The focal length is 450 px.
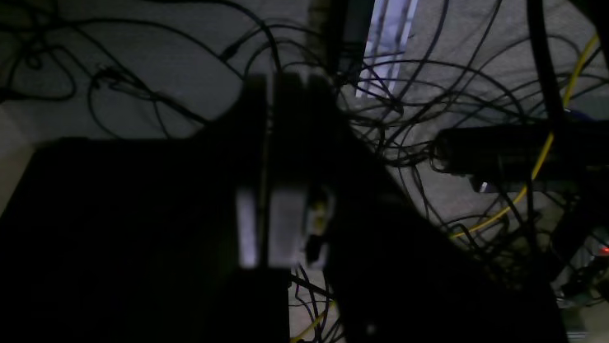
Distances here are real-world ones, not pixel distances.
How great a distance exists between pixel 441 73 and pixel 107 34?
22.10 inches

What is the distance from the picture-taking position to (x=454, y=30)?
28.33 inches

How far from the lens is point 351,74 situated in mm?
714

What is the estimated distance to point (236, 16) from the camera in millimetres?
667

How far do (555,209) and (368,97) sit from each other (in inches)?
23.76

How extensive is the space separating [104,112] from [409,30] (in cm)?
55.8

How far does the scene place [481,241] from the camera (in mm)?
1190

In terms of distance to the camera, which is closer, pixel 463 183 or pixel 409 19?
pixel 409 19

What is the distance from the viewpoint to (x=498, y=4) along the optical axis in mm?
692

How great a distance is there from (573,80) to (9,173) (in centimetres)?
113.0

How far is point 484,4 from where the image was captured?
690mm

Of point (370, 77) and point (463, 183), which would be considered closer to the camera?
point (370, 77)

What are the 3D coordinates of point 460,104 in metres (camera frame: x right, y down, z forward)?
(0.285, -0.125, 0.834)

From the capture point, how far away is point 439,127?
87.2 cm

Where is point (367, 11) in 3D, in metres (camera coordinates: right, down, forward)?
(0.089, -0.229, 0.631)

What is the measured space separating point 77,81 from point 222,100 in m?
0.25

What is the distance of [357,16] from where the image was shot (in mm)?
635

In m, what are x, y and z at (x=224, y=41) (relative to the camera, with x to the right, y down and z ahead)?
(-0.128, -0.209, 0.699)

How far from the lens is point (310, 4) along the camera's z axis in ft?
2.16

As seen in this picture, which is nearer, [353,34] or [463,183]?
[353,34]

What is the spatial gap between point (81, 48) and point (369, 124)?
0.53 meters
